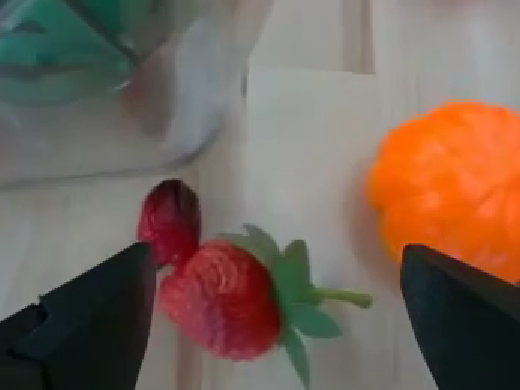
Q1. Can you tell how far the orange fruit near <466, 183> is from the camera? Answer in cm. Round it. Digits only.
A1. 12

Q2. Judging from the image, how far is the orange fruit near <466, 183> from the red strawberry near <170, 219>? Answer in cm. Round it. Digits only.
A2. 8

